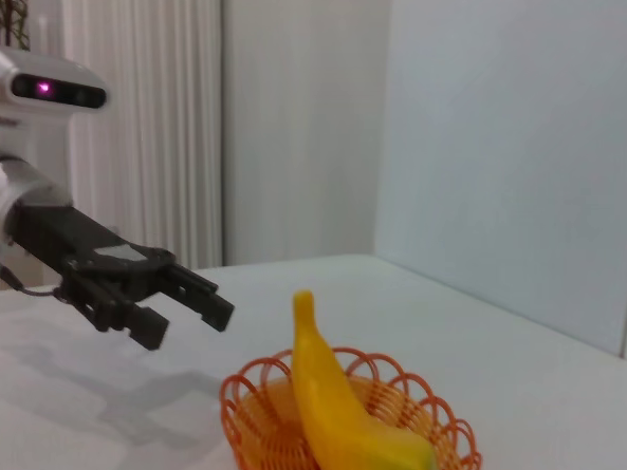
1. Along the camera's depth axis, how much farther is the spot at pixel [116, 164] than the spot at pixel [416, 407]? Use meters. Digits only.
1.30
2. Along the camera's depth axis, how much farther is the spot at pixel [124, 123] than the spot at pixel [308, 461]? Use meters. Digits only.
1.30
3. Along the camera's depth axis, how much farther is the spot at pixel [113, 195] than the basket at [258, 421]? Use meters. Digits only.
1.30
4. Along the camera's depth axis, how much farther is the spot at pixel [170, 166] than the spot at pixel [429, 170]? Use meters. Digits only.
1.02
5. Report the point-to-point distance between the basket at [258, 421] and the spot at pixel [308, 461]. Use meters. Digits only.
0.04
